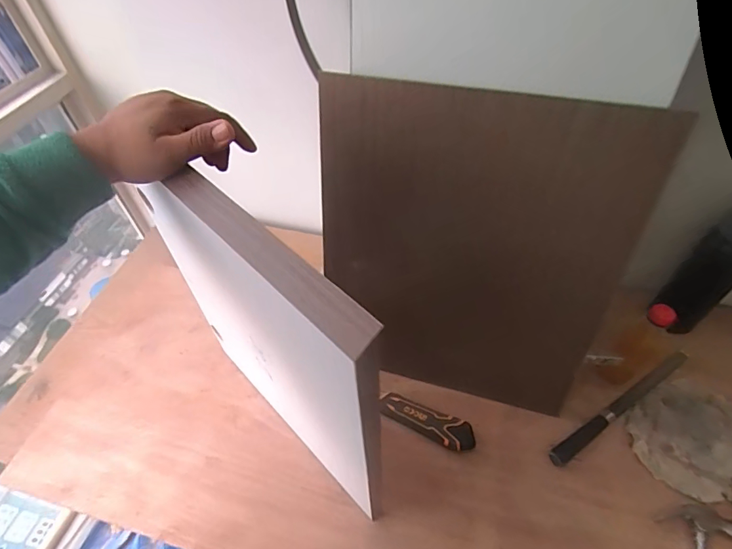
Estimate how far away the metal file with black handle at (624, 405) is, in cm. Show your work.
Edges: (552, 462), (684, 353)
Actual span across the view ~ 27.4 cm
Span in pixels = sqrt((684 - 552)**2 + (462 - 353)**2) = 171 px
Focal length ~ 440 px
Depth = focal length * actual span / span in pixels = 440 * 27.4 / 171 = 70.5 cm
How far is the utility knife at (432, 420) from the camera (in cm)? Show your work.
Edges: (379, 404), (476, 442)
Actual span across the view ~ 16.3 cm
Span in pixels = sqrt((476 - 379)**2 + (442 - 404)**2) = 104 px
Depth = focal length * actual span / span in pixels = 440 * 16.3 / 104 = 69.0 cm
